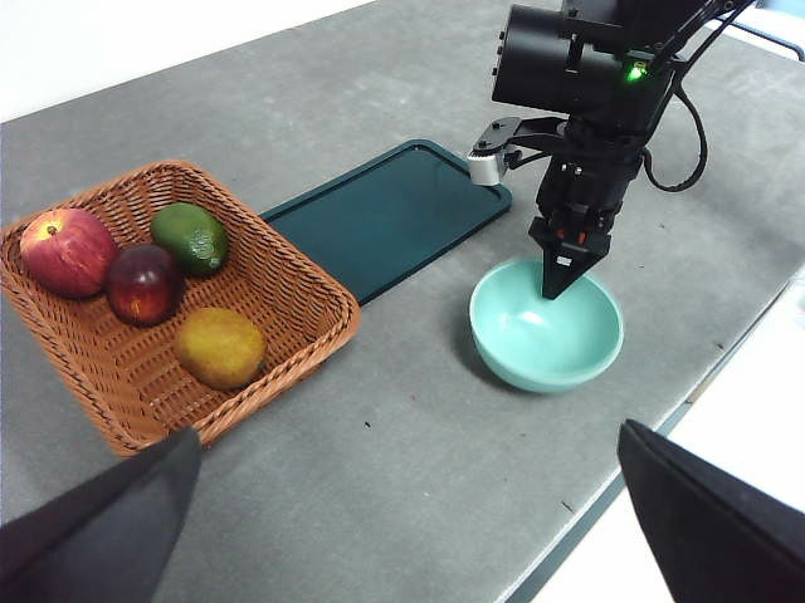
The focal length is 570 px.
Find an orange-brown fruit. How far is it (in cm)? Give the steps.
Position in the image: (222, 347)
Edge pixels: (196, 377), (246, 317)
Apparent size = sqrt((246 - 196)**2 + (377 - 317)**2) = 78 px
Actual size ~ 5.7 cm
Depth = focal length * actual size / apparent size = 570 * 5.7 / 78 = 41.7 cm
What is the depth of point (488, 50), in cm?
87.9
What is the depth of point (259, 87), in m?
0.788
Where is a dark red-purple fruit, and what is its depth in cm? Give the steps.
Position in the image: (142, 283)
Edge pixels: (128, 249), (158, 323)
Apparent size = sqrt((158 - 128)**2 + (323 - 249)**2) = 80 px
Actual size ~ 6.4 cm
Depth = focal length * actual size / apparent size = 570 * 6.4 / 80 = 45.6 cm
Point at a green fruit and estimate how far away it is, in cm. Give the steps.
Position in the image: (193, 238)
Edge pixels: (165, 207), (220, 267)
Apparent size = sqrt((220 - 165)**2 + (267 - 207)**2) = 81 px
Actual size ~ 7.5 cm
Depth = focal length * actual size / apparent size = 570 * 7.5 / 81 = 52.8 cm
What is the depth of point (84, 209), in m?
0.519
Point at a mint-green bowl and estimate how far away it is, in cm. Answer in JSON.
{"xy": [547, 341], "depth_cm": 49.9}
